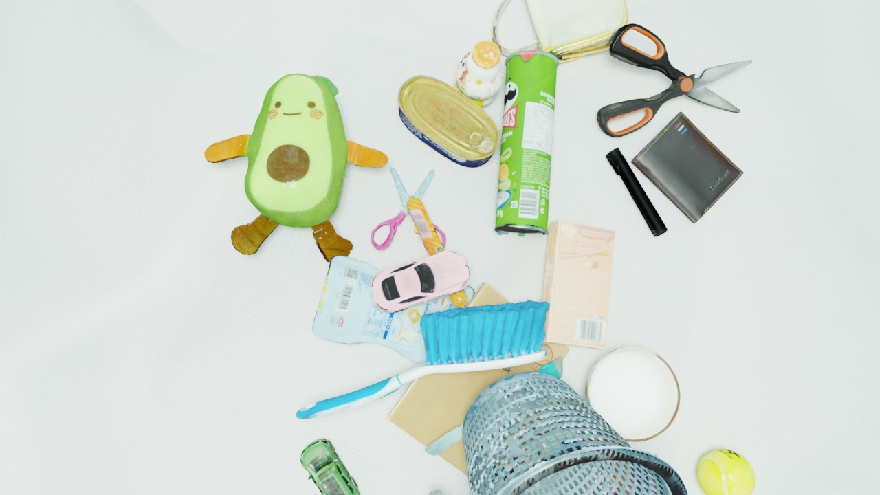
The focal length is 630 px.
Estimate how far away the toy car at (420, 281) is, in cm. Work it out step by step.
Edges: (372, 297), (468, 265)
Physical size parallel to the image plane: about 12.2 cm
Apparent size = sqrt((468 - 372)^2 + (297 - 265)^2) = 101 px
Depth = focal length * physical size / apparent size = 630 * 12.2 / 101 = 76.1 cm
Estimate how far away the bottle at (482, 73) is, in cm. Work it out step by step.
Edges: (481, 41), (481, 106)
Physical size parallel to the image plane: about 8.5 cm
Apparent size = 106 - 41 = 65 px
Depth = focal length * physical size / apparent size = 630 * 8.5 / 65 = 82.4 cm
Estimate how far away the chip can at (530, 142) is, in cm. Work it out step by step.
Edges: (531, 51), (520, 233)
Physical size parallel to the image plane: about 23.9 cm
Apparent size = sqrt((531 - 520)^2 + (233 - 51)^2) = 182 px
Depth = focal length * physical size / apparent size = 630 * 23.9 / 182 = 82.7 cm
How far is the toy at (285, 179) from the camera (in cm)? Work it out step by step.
Edges: (327, 78), (327, 261)
Physical size parallel to the image plane: about 23.1 cm
Apparent size = 261 - 78 = 183 px
Depth = focal length * physical size / apparent size = 630 * 23.1 / 183 = 79.5 cm
